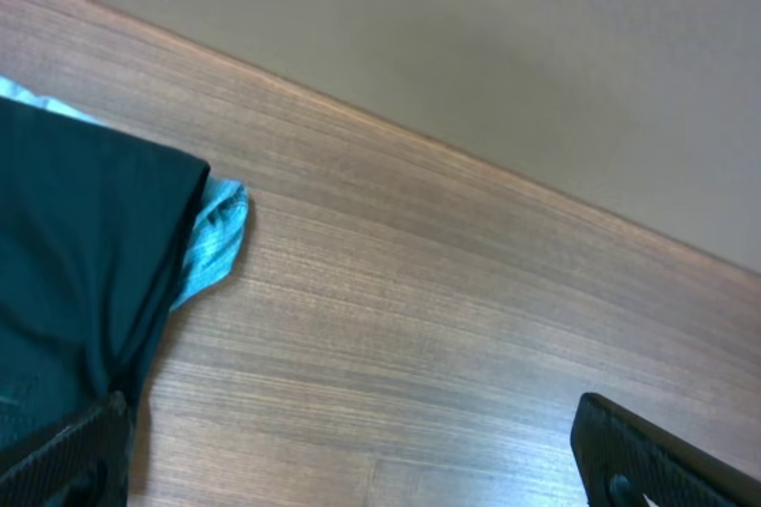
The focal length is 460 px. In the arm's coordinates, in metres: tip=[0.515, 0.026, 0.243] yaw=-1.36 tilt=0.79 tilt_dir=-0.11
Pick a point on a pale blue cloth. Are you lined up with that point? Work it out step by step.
Pale blue cloth: at (217, 231)
Spot straight below the gripper: (244, 393)
Error right in the picture ~ -0.029 m
Error up in the picture ~ 0.107 m
Picture right, in the arm's axes = (cos(yaw), sin(yaw)) = (cos(-1.36), sin(-1.36)) = (0.209, -0.978)
Picture up, in the arm's axes = (-sin(yaw), cos(yaw)) = (0.978, 0.209)
Move = error right * picture right + error up * picture up = -0.029 * (0.209, -0.978) + 0.107 * (0.978, 0.209) = (0.099, 0.051) m
Target = tip + move = (0.515, 0.026) + (0.099, 0.051) = (0.614, 0.077) m
Length of the move = sqrt(0.099**2 + 0.051**2) = 0.111 m
Lined up (within 0.02 m)? 0.111 >= 0.02, so no
